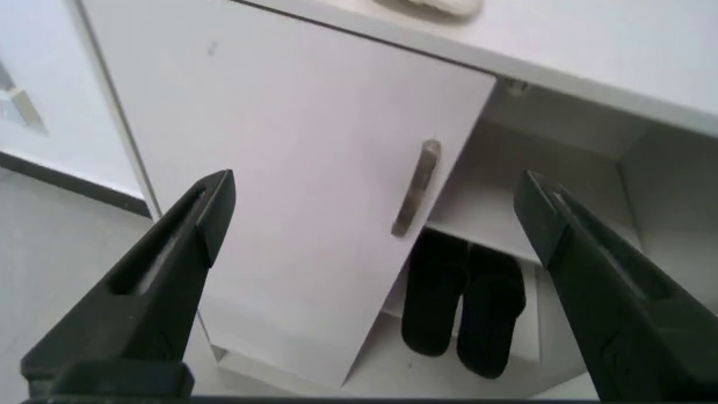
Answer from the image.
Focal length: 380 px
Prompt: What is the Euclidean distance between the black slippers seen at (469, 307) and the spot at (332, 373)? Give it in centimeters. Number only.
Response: 29.1

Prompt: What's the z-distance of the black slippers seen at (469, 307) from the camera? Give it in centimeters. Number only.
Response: 62.3

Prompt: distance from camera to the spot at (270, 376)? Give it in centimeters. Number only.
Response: 86.6

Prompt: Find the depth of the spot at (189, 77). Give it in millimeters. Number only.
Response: 275

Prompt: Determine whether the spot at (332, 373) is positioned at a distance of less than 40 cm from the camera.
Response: No.

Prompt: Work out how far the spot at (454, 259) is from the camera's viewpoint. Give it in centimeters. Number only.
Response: 65.1

